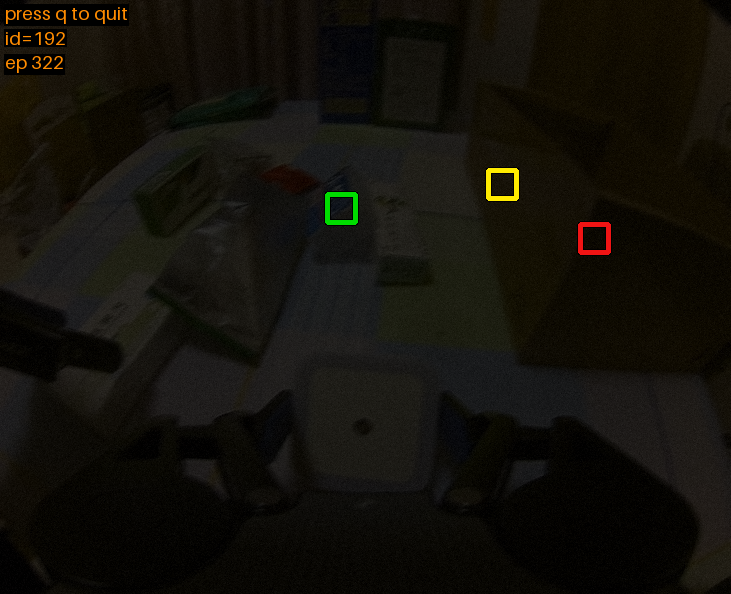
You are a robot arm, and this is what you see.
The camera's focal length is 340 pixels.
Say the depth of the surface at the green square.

approximately 25.5 centimetres

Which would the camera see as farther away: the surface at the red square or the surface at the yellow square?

the surface at the yellow square

